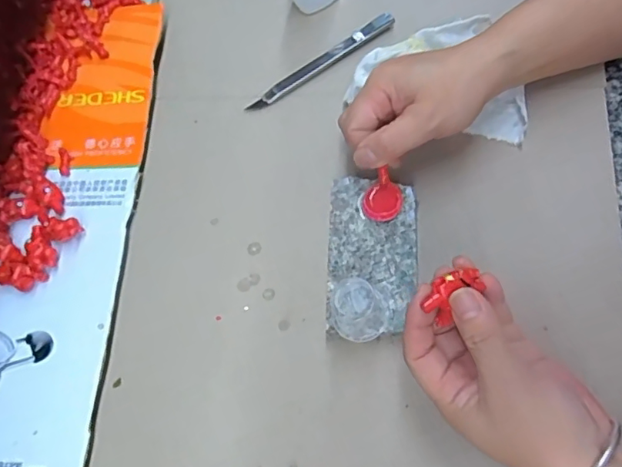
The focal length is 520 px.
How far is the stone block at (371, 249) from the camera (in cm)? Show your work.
Edge pixels: (366, 178), (362, 343)
True size: about 11.6 cm
Apparent size = sqrt((366 - 362)^2 + (343 - 178)^2) = 165 px
Depth = focal length * true size / apparent size = 520 * 11.6 / 165 = 36.6 cm
